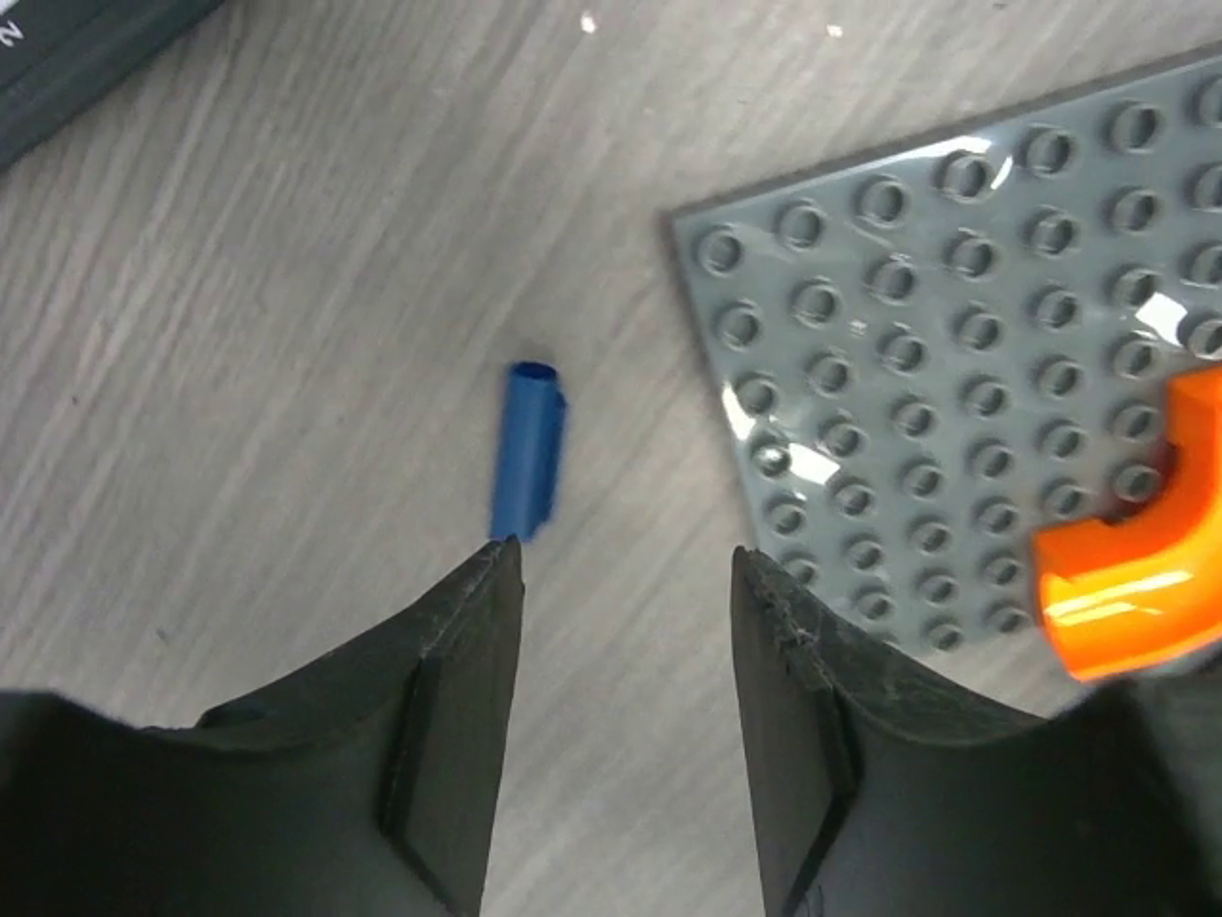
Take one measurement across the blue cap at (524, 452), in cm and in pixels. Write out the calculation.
Actual span ≈ 1.4 cm
Edges: (498, 449), (559, 457)
Apparent span = √((559 - 498)² + (457 - 449)²) = 62 px
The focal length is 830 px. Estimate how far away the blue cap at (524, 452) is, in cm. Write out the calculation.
Distance = focal length × actual span / apparent span = 830 × 1.4 / 62 = 18.7 cm
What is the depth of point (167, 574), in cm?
20.1
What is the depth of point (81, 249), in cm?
16.2
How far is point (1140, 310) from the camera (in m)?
0.173
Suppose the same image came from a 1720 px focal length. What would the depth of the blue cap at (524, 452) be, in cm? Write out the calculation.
Distance = focal length × actual span / apparent span = 1720 × 1.4 / 62 = 38.8 cm
